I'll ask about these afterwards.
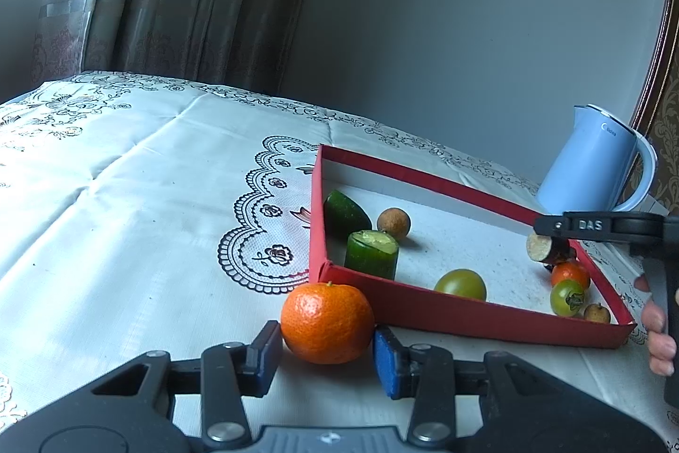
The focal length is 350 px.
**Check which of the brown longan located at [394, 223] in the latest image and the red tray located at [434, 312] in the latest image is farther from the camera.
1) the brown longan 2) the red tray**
1

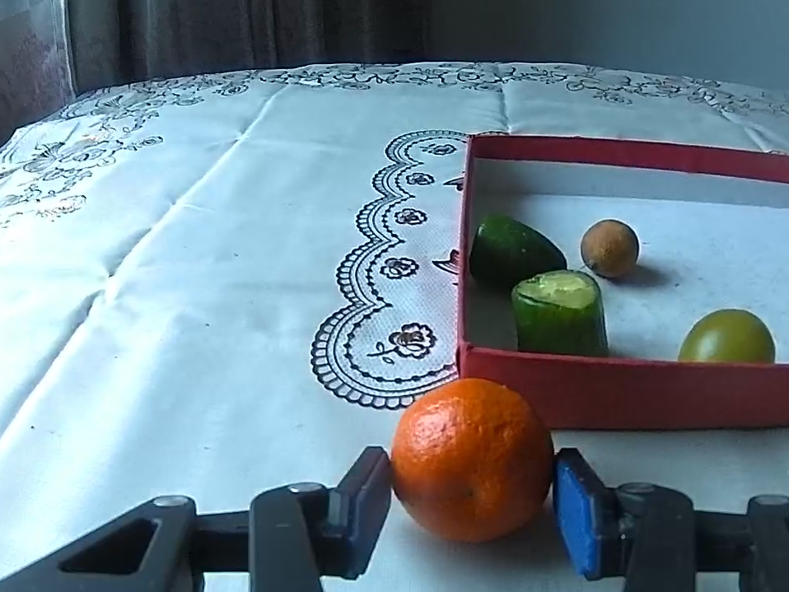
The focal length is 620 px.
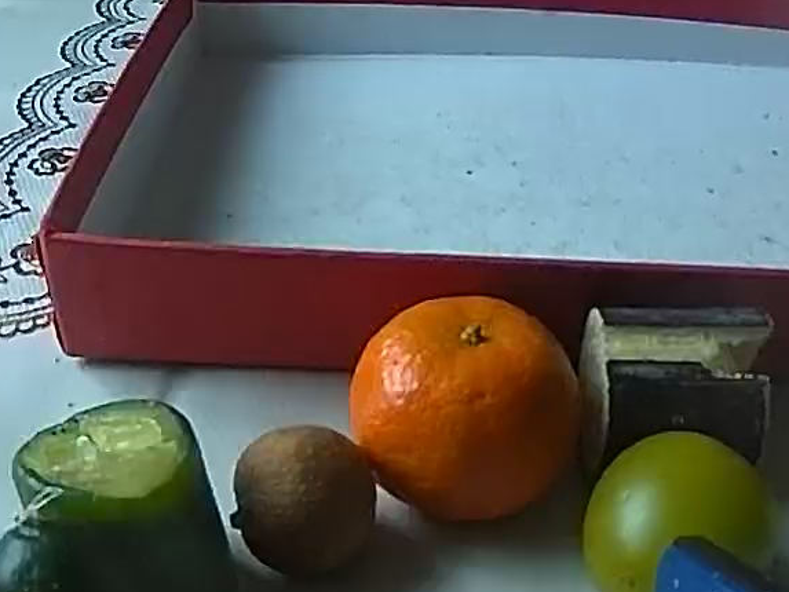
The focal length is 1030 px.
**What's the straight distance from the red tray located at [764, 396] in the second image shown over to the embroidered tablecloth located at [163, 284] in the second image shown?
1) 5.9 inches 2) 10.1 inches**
2

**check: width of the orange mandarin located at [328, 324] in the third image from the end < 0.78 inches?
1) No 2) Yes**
1

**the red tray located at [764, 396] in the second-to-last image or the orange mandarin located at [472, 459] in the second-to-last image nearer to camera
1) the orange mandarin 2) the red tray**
1

